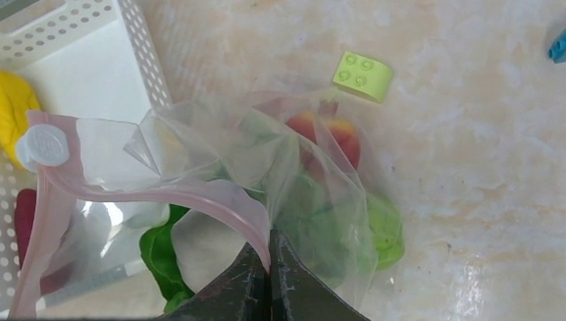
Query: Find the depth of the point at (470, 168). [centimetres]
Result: roughly 38 centimeters
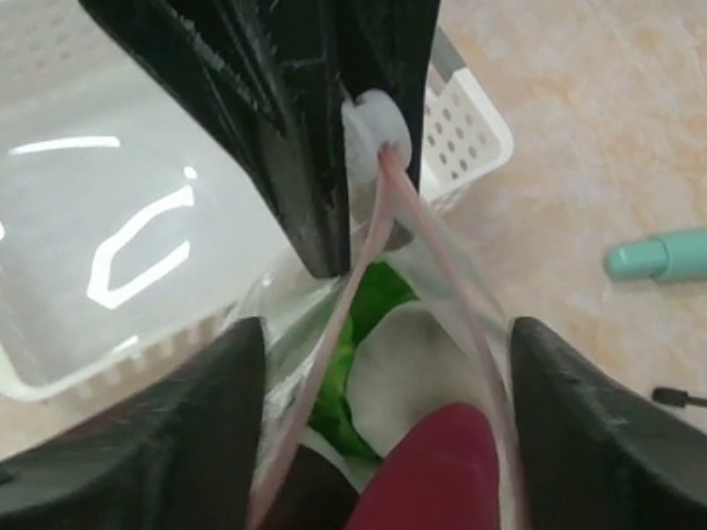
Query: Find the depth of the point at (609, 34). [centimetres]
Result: roughly 59 centimeters
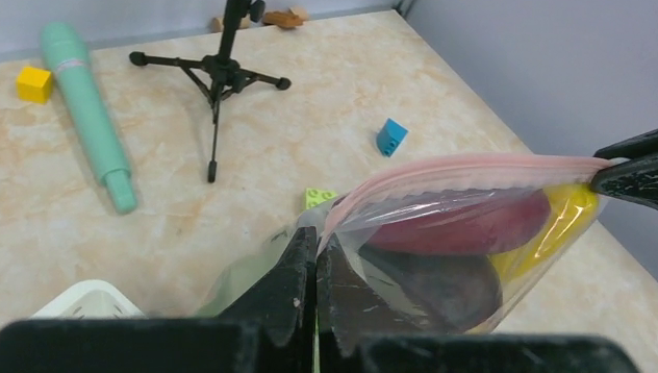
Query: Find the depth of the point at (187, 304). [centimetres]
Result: roughly 39 centimeters
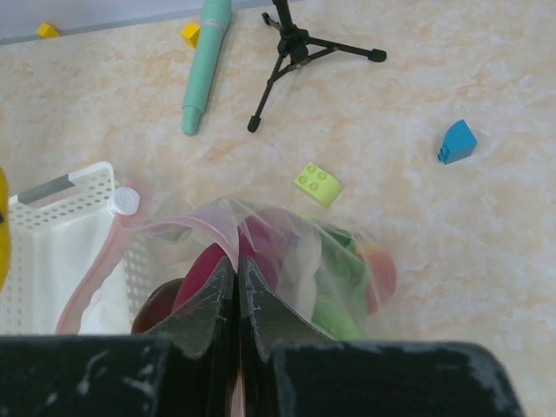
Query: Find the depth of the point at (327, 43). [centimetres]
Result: roughly 48 centimeters
